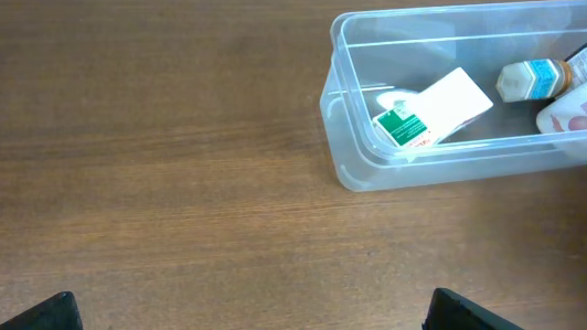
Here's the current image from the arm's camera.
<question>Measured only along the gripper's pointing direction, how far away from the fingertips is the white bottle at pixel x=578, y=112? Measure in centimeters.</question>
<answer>Close to 26.4 cm.</answer>
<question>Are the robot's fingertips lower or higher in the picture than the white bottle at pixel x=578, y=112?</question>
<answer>The robot's fingertips are lower in the picture.</answer>
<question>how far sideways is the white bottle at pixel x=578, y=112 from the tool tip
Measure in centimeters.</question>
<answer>Maybe 30.8 cm to the right.</answer>
